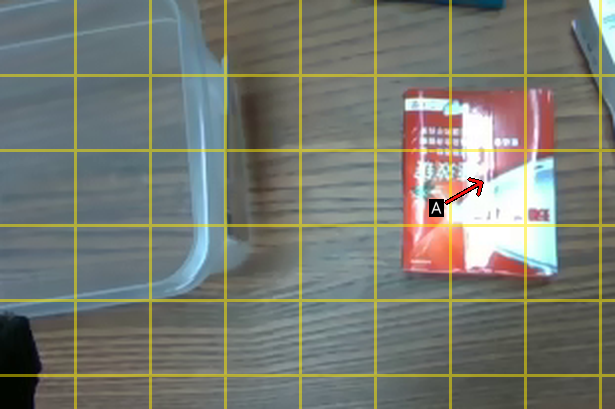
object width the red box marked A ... 3 inches.
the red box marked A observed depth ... 12 inches.
